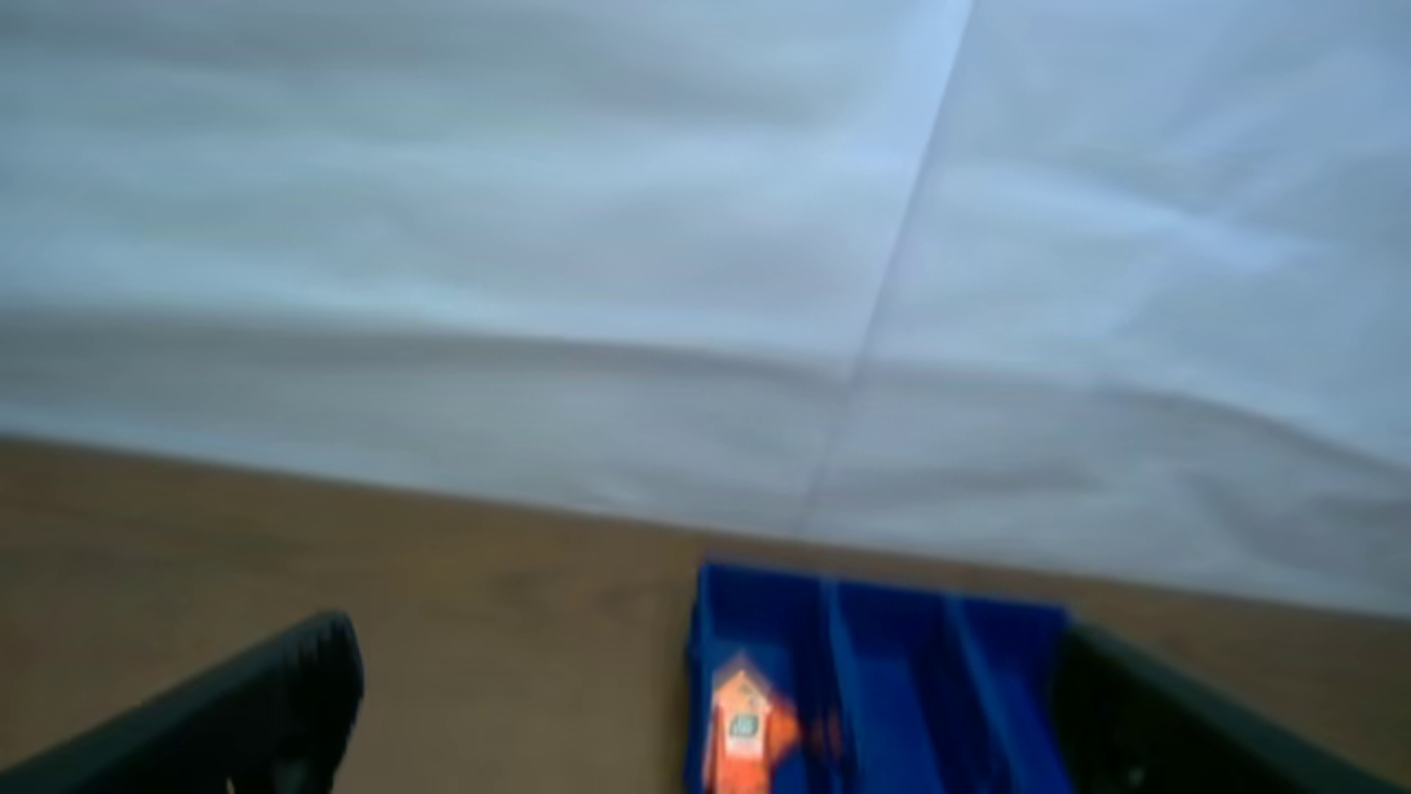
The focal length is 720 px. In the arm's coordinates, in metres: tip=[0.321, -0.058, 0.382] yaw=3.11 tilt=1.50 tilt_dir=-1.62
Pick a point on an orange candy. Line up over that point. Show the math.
Orange candy: at (741, 724)
Spot straight below the gripper: below the picture
Gap right in the picture ≈ 0.093 m
Gap up in the picture ≈ 0.230 m
Picture right, in the arm's axes = (cos(yaw), sin(yaw)) = (cos(3.11), sin(3.11)) = (-1.000, 0.032)
Picture up, in the arm's axes = (-sin(yaw), cos(yaw)) = (-0.032, -1.000)
Move = gap right · picture right + gap up · picture up = 0.093 · (-1.000, 0.032) + 0.230 · (-0.032, -1.000) = (-0.100, -0.227) m
New position = tip + move = (0.321, -0.058) + (-0.100, -0.227) = (0.221, -0.285) m
Length of the move = √((-0.100)² + (-0.227)²) = 0.248 m
Lined up before moving (within 0.02 m)? 0.248 ≥ 0.02, so no
